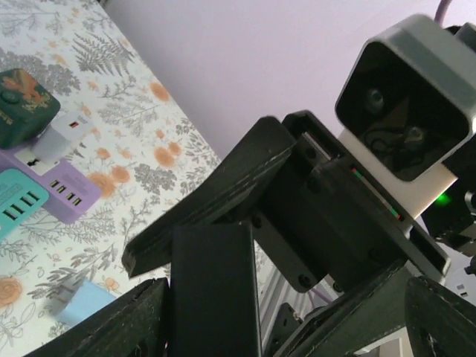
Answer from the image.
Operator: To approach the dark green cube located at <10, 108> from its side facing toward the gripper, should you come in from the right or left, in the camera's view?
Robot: right
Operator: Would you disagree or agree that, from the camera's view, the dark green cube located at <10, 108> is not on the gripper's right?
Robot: agree
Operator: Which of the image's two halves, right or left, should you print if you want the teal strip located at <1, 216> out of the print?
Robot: right
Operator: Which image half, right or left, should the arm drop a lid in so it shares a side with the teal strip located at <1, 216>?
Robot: left
